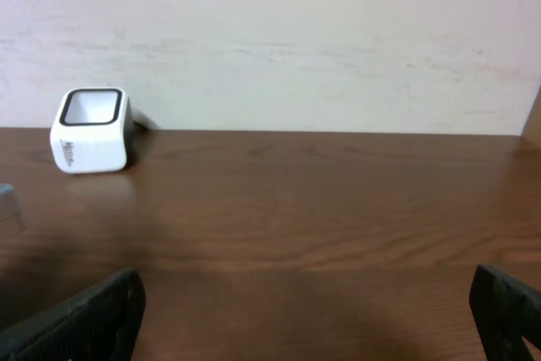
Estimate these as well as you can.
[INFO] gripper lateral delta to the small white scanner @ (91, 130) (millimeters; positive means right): -279
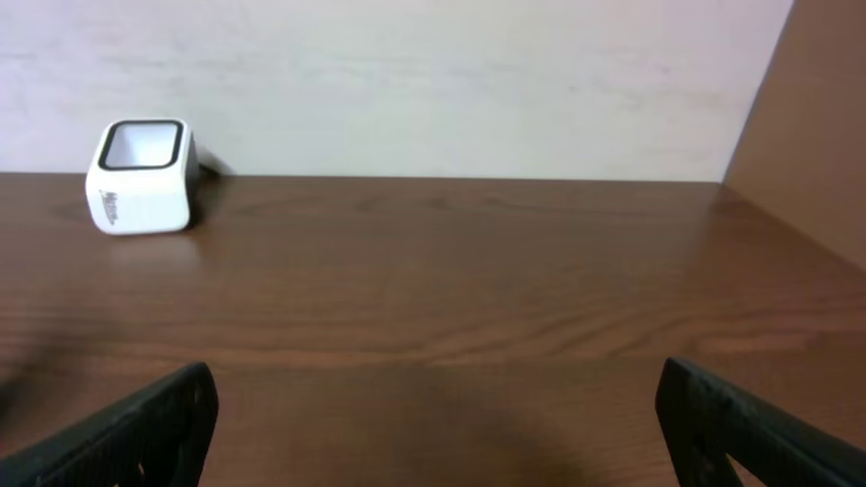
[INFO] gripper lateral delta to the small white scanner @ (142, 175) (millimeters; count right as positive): -281
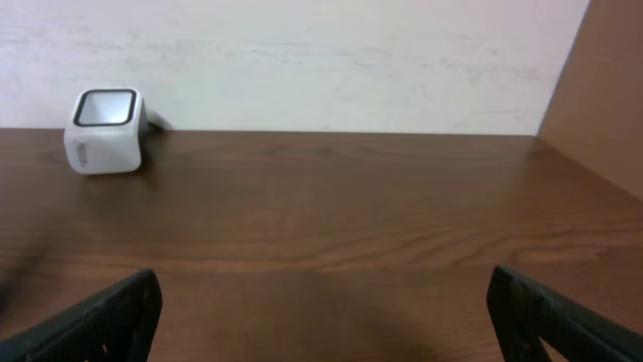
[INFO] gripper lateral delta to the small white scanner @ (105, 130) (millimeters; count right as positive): -281
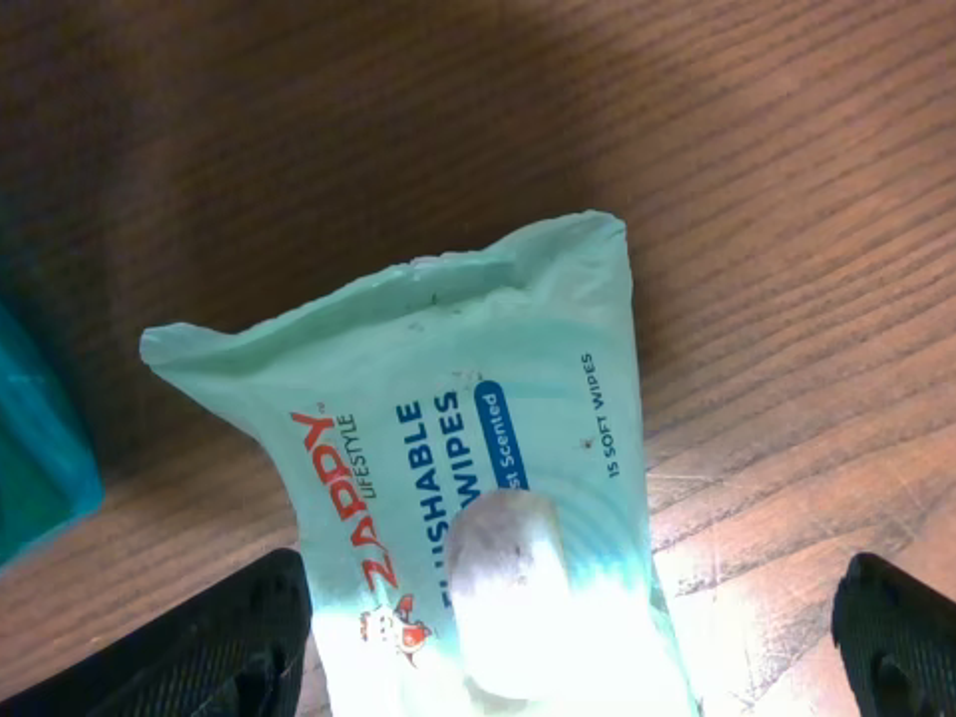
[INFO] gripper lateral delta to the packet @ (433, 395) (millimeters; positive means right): -20
